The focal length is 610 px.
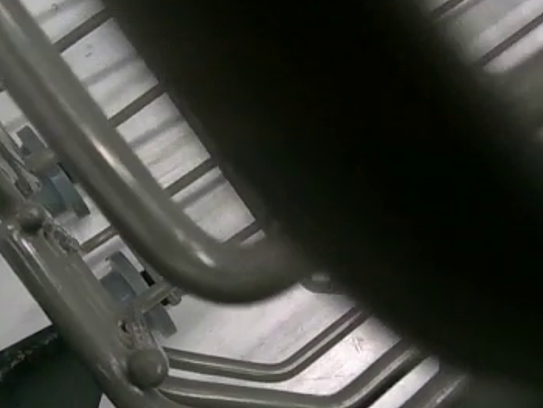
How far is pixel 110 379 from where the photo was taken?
8.6cm

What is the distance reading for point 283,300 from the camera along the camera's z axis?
0.252 m

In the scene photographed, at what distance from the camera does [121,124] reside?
242 millimetres

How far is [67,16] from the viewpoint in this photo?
0.234 metres

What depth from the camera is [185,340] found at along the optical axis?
24.1 centimetres

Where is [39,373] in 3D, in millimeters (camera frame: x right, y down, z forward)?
(-43, 31, 111)

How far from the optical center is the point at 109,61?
0.238 m

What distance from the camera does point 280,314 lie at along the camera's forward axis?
25.1 centimetres

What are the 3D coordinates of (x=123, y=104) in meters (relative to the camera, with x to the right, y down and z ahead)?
(-0.057, -0.038, 0.239)

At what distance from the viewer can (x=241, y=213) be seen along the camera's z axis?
0.252 meters

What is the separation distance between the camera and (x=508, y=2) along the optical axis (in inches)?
11.57
